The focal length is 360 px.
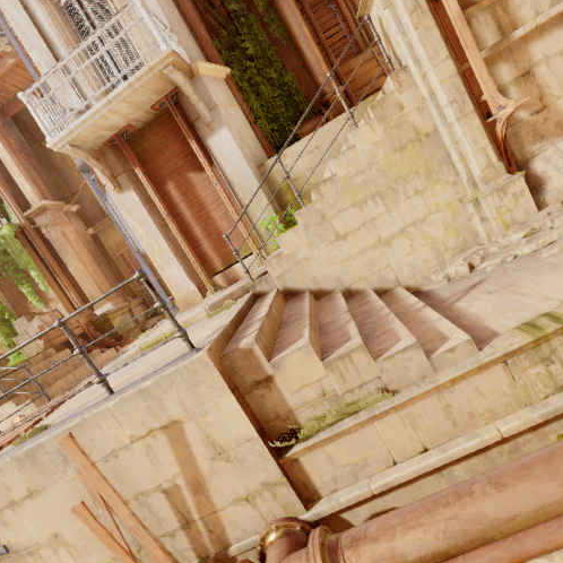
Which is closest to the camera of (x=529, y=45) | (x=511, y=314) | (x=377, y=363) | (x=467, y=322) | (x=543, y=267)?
(x=377, y=363)

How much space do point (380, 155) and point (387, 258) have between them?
5.60 ft

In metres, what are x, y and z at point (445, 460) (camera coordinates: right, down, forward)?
(1.62, 1.77, 3.48)

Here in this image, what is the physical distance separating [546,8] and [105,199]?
9.33 metres

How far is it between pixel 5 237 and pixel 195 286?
8.85 meters

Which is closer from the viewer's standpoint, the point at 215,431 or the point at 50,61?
the point at 215,431

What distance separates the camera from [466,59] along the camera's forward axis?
18.6ft

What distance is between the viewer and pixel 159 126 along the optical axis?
8868 mm

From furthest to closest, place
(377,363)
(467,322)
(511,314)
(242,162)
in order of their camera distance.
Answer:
1. (242,162)
2. (467,322)
3. (511,314)
4. (377,363)

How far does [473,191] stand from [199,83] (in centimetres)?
614

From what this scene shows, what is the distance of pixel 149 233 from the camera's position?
9.05 meters

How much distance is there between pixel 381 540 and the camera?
3044mm

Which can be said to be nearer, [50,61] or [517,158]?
[517,158]

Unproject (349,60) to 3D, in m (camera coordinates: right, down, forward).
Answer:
(1.93, -6.19, 10.37)

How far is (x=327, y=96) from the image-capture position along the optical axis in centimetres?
965

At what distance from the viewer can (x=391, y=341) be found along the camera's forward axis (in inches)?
150

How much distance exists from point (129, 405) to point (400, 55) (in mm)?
6319

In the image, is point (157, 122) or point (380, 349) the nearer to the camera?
point (380, 349)

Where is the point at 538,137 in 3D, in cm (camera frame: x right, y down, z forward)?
(417, -232, 589)

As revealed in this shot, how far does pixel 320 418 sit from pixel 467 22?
20.7ft

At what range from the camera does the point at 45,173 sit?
580 inches

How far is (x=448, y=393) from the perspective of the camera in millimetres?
3501

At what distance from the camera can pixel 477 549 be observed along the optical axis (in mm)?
2665
